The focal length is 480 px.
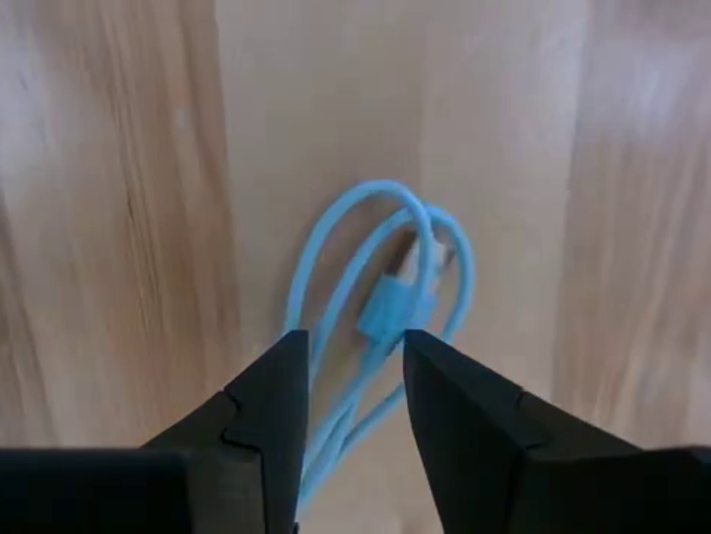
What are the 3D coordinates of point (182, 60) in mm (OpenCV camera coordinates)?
(-36, -43, 97)

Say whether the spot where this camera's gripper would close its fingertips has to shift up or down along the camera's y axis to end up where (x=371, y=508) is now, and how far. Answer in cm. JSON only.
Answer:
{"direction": "down", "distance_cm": 5.7}

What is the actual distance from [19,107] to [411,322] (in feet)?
0.330

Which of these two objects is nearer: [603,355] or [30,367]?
[30,367]

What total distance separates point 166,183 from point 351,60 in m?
0.050

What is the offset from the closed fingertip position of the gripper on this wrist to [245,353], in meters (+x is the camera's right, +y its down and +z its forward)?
(-0.030, 0.002, 0.012)

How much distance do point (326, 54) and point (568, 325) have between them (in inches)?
4.43

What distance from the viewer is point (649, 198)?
15.5cm

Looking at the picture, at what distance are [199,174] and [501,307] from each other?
0.095 m

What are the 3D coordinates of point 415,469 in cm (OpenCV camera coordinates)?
(1.9, 6.5, 15.5)

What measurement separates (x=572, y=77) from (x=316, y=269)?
0.085m

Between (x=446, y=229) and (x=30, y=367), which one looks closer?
(x=30, y=367)

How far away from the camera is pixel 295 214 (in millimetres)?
116

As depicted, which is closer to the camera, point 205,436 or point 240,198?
point 205,436

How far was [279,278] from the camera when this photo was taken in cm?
11.9

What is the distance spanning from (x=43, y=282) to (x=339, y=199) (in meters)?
0.070

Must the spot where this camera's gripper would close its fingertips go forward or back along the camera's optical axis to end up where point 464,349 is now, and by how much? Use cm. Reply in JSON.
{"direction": "forward", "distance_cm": 3.7}

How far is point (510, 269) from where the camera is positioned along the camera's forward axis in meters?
0.144

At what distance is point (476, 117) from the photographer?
12.5 centimetres

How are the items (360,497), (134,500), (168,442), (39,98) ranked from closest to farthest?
1. (134,500)
2. (168,442)
3. (39,98)
4. (360,497)

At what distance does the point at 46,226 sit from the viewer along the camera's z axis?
0.317 ft

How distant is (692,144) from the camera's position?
154 millimetres

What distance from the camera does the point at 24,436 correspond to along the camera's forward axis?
0.353ft

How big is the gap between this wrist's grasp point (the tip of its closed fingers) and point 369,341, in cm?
2.1

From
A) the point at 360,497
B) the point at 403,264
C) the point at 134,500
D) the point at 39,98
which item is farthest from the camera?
the point at 360,497

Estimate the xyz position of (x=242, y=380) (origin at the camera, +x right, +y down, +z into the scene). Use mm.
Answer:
(-19, 19, 78)

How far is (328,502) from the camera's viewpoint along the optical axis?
14.7 cm
